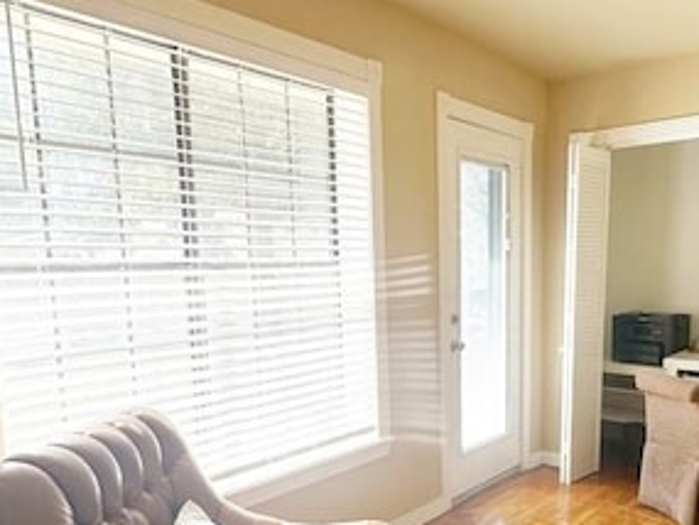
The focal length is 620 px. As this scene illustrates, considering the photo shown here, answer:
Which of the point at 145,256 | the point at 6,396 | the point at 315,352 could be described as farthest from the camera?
the point at 315,352

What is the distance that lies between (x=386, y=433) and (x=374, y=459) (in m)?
0.14

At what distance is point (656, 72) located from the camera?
3606mm

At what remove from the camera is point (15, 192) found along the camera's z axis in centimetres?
178

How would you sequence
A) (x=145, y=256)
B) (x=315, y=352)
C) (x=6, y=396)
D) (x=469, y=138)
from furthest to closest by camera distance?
(x=469, y=138)
(x=315, y=352)
(x=145, y=256)
(x=6, y=396)

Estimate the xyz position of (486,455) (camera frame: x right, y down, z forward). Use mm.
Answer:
(820, 1157, 3546)

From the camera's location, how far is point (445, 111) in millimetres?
3164

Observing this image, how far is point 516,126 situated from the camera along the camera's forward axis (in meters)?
3.67

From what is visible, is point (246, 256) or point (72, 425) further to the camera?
point (246, 256)

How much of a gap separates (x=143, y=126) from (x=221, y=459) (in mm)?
1171

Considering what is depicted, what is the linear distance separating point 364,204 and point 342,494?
1262 millimetres

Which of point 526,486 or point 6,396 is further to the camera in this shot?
point 526,486

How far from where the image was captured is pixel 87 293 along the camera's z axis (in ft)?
6.22

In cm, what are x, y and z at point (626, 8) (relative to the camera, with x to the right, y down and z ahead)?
(123, -109, 291)

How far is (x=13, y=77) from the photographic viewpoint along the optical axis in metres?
1.80

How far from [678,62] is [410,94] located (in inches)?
64.2

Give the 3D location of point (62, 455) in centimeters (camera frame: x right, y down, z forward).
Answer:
(-66, 45, 141)

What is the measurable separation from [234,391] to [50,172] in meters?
0.94

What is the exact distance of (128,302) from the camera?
6.52ft

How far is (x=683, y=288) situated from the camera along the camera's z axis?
13.9 ft

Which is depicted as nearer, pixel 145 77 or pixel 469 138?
pixel 145 77

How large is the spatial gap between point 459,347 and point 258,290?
4.27 ft

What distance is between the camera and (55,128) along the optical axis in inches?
73.5
